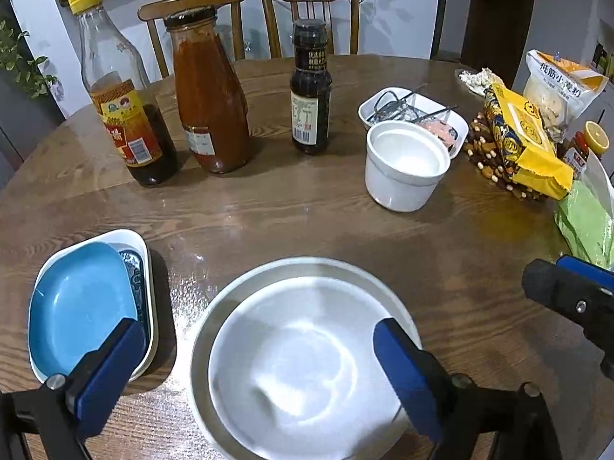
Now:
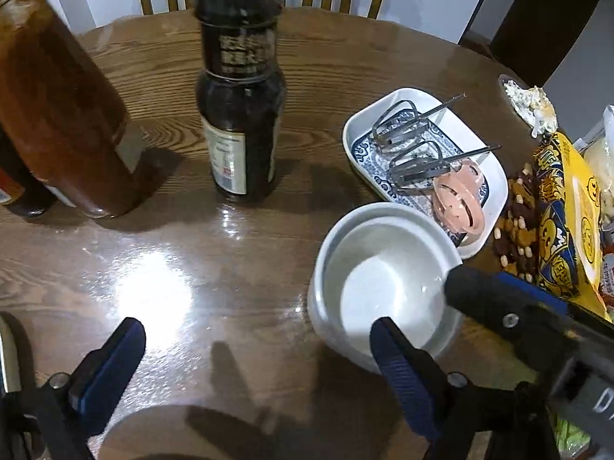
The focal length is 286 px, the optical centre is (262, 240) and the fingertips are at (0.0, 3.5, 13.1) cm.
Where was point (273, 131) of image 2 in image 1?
[329, 101]
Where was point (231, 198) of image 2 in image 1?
[306, 150]
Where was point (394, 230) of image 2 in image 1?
[402, 137]
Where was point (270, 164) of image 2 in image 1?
[327, 125]
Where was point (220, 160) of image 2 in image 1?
[303, 120]
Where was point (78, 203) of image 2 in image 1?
[216, 153]
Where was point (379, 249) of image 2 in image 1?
[397, 146]
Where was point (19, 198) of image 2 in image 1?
[156, 159]
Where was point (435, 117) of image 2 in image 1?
[411, 100]
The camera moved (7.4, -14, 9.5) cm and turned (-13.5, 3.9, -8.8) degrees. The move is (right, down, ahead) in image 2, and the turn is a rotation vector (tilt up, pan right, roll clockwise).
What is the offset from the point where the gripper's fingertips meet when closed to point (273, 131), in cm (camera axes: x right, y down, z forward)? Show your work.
Match in image 1: (329, 101)
Lens distortion: too large to triangulate
Depth ≈ 13.9 cm
Right of the camera ≈ 0.6 cm
Down from the camera ≈ -5.6 cm
Offset = (right, down, depth) − fingertips = (0.6, -5.6, 13.9) − (0.0, 3.5, 13.1) = (0.6, -9.1, 0.8) cm
Would the fingertips close on that exact spot? no
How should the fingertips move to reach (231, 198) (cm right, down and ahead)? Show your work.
Match in image 1: (306, 150)
Lens distortion: small
With the camera's turn undone = (306, 150) rotated by (13.5, -3.9, 8.8) degrees = (310, 78)
Shift in y = 78 − 198 = -120 px
Pixels from centre = 78 − 240 = -162 px
Depth = (focal length × move down − pixels from centre × move ahead) ÷ shift = (286 × (-14) − (-162) × 9.5) ÷ (-120) = (-4004 − (-1539)) ÷ (-120) = -2465 ÷ (-120) = 20.5 cm
Right of the camera = (x − centre x) × depth ÷ focal length = (231 − 262) × 20.5 ÷ 286 = -2.2 cm
Down from the camera = (y − centre y) × depth ÷ focal length = (198 − 240) × 20.5 ÷ 286 = -3.0 cm
Offset = (right, down, depth) − fingertips = (-2.2, -3.0, 20.5) − (0.0, 3.5, 13.1) = (-2.2, -6.5, 7.4) cm
Would the fingertips close on that exact spot? no
